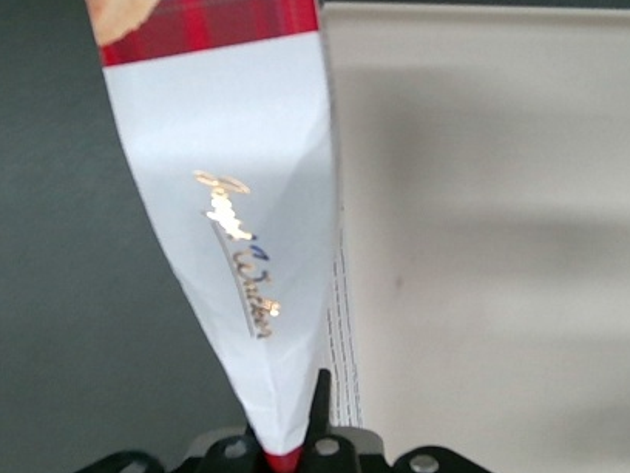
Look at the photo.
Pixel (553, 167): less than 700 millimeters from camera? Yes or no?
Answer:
Yes
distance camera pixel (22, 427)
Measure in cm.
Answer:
31 centimeters
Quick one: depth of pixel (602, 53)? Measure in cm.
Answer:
27 centimeters
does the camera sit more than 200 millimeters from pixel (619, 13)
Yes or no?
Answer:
Yes
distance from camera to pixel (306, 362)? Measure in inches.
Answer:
5 inches
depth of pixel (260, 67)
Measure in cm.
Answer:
10 centimeters
